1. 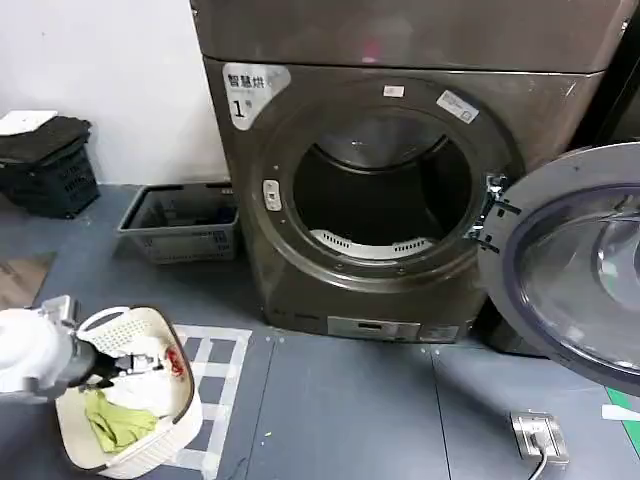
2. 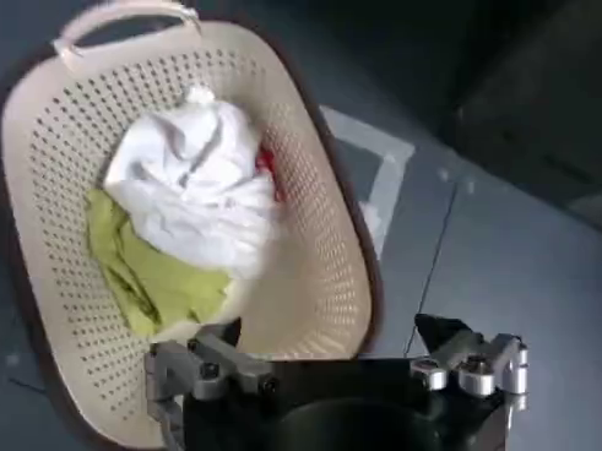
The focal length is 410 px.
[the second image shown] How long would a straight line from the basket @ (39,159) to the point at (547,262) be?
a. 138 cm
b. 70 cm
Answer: b
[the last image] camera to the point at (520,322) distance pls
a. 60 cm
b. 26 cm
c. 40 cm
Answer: a
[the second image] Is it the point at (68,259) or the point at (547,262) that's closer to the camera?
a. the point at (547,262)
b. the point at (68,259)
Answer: b
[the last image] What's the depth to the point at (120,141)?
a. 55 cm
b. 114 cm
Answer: a
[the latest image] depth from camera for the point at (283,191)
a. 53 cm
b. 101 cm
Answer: a
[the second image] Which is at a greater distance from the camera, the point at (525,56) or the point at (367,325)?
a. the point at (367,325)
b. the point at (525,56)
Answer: b
